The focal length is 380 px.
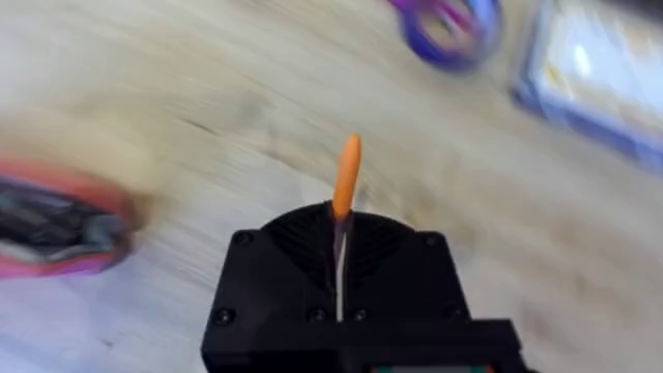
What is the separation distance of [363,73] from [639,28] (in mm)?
284

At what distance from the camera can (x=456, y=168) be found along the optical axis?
1.271 feet

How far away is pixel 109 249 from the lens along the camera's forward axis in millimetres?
315

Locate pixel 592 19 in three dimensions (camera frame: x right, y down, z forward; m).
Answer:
(0.258, -0.164, 0.382)

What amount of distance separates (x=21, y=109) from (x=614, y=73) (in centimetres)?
57.6

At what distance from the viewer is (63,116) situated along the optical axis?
36.0 cm

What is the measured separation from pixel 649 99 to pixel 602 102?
0.049m

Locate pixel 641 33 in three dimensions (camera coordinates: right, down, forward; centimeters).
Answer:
(31.0, -15.0, 38.4)

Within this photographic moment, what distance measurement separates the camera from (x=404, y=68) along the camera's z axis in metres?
0.398

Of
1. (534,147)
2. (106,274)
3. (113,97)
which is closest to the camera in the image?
(106,274)

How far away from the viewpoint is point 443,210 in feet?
1.245

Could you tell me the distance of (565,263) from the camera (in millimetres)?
383

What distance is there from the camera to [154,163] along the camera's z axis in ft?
1.184

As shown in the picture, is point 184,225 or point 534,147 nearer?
point 184,225

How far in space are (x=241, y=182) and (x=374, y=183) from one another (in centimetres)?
12.9

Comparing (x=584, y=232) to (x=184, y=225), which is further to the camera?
(x=584, y=232)

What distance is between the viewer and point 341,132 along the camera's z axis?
0.382 metres

